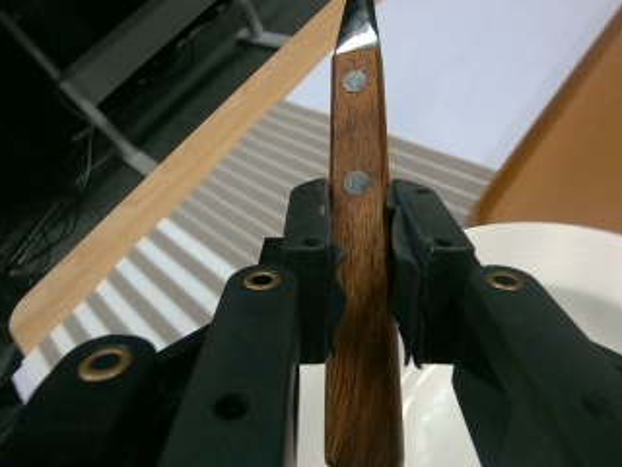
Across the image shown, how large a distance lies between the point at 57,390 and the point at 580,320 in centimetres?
20.4

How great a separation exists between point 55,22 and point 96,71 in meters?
0.194

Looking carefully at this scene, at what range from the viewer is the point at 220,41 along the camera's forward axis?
1949 mm

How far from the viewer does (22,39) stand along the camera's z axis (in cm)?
129.1

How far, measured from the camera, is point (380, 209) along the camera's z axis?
10.3cm

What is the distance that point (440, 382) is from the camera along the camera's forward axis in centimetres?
20.4

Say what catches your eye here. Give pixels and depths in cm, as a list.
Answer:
- wooden handle (360, 244): 10.1 cm
- white plate (601, 283): 18.0 cm

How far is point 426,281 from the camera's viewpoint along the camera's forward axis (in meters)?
0.080

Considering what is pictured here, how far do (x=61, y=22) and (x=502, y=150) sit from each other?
1.684 metres

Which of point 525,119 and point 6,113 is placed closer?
point 525,119

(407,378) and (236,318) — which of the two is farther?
(407,378)

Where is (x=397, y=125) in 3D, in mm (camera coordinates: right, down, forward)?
(68, -84, 327)

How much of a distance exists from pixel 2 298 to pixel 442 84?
152.4 cm

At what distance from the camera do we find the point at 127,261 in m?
0.352

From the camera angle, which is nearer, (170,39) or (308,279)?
(308,279)

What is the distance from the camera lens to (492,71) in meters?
0.324

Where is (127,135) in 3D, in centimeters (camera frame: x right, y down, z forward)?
(-73.8, -39.6, 173.8)

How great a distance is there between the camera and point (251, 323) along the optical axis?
66mm
